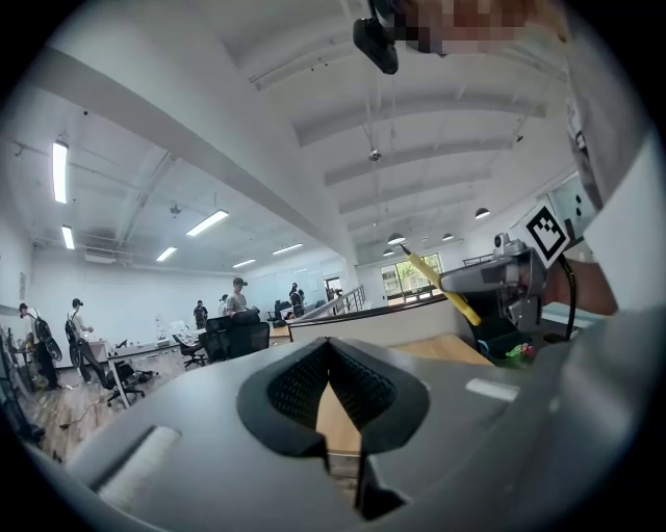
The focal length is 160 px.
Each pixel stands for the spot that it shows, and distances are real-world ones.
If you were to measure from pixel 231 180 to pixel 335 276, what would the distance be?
18.099 feet

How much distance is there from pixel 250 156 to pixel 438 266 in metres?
7.976

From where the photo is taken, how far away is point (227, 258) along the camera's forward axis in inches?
248.26

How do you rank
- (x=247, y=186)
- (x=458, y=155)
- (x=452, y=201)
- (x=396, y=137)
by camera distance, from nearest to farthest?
(x=247, y=186) < (x=396, y=137) < (x=458, y=155) < (x=452, y=201)

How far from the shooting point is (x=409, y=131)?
2440 millimetres

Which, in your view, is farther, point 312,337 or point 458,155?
point 458,155

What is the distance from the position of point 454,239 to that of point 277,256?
27.771 feet

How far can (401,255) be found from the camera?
6.795m

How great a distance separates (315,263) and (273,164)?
521.3 centimetres

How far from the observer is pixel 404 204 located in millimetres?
5441

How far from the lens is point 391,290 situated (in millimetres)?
6680

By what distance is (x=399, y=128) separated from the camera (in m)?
2.357

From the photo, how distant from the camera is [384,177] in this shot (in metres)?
3.857

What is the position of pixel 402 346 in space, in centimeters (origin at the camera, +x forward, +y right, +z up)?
(100.3, 50.0, -58.5)

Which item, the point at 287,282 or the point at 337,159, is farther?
the point at 287,282

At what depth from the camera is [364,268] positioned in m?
7.026

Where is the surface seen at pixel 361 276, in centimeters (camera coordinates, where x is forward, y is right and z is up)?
(699.9, 130.9, -52.0)
